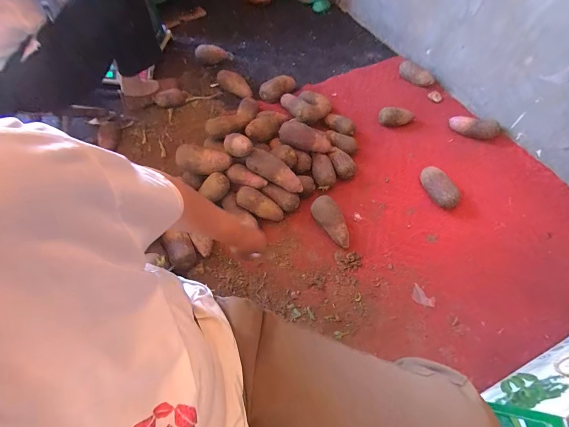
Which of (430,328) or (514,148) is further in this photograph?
(514,148)

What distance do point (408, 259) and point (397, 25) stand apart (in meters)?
1.034

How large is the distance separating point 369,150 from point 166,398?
3.288ft

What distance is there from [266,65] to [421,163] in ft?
2.556

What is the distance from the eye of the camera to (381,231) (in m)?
0.910

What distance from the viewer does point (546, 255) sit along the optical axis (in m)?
0.865

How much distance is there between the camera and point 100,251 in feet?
0.625

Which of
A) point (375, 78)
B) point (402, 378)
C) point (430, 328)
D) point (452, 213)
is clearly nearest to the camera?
point (402, 378)

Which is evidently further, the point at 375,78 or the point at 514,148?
the point at 375,78

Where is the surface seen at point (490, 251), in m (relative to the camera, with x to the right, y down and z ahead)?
(0.617, 0.114, 0.872)

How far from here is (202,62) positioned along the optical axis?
1.225 metres

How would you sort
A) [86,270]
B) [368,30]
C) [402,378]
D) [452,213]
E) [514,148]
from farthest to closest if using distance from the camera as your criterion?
[368,30] → [514,148] → [452,213] → [402,378] → [86,270]

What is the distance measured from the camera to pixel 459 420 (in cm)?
31.1

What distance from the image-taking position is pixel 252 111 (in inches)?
41.60

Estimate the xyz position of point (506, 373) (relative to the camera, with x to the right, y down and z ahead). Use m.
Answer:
(0.542, 0.389, 0.712)

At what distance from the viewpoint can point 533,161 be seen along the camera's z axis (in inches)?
38.52

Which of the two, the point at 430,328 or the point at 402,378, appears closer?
the point at 402,378

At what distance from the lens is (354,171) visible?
962 mm

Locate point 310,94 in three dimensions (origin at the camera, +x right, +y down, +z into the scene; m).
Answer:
(0.098, -0.446, 1.093)

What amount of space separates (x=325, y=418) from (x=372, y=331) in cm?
45.6

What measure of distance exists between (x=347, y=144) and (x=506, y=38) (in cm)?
57.2

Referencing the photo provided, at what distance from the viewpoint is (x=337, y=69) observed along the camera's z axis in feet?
4.293

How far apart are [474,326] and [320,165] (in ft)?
2.049
